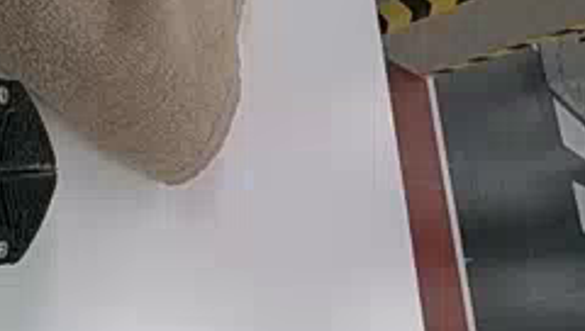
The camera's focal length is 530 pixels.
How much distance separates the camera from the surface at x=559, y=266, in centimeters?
475.9 centimeters
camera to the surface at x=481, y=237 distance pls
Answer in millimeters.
3360 millimeters
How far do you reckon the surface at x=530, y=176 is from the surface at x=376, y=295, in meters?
4.598 meters
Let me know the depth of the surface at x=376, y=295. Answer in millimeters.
427 millimeters
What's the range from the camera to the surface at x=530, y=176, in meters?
4.621 meters
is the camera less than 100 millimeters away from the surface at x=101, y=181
no
